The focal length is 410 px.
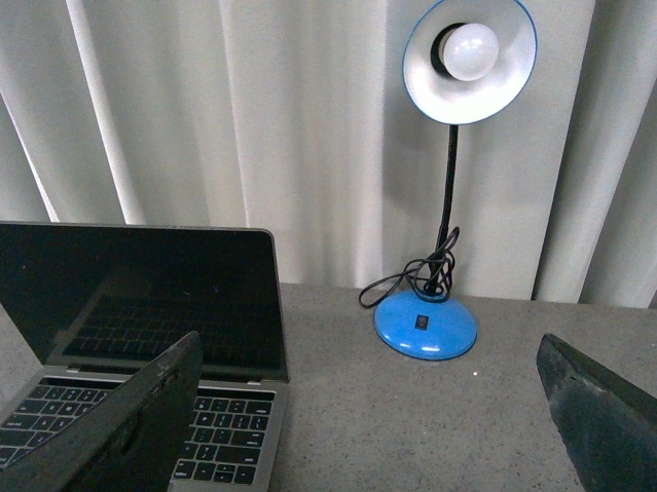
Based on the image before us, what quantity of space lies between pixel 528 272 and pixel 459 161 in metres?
0.207

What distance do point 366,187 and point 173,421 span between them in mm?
504

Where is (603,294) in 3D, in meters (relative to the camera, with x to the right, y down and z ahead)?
(0.424, 0.075, 0.625)

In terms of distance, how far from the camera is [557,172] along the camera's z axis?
52.0 cm

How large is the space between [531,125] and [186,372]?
525mm

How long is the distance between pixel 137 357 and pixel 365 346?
10.95 inches

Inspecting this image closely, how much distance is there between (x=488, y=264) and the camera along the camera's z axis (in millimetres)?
610

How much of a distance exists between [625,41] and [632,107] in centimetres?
7.2

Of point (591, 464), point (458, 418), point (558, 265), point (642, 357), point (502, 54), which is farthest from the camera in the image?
point (558, 265)

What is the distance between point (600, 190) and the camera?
1.722 ft

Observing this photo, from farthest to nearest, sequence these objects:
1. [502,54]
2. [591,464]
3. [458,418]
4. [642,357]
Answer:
[642,357], [458,418], [502,54], [591,464]

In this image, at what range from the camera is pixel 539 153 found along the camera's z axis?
51.3cm

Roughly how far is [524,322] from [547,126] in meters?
0.269

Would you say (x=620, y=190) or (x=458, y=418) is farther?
(x=620, y=190)

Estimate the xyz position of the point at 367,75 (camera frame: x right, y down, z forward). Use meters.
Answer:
(0.047, -0.206, 0.496)

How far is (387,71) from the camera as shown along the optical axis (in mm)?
486

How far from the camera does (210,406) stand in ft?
1.453

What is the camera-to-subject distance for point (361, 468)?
0.389 meters

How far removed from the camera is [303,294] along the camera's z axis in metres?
0.647

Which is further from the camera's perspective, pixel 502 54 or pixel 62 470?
pixel 502 54

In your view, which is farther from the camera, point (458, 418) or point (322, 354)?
point (322, 354)

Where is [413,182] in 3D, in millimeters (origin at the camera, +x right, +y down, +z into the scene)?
(118, -88, 567)

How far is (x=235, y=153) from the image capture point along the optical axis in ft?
1.951
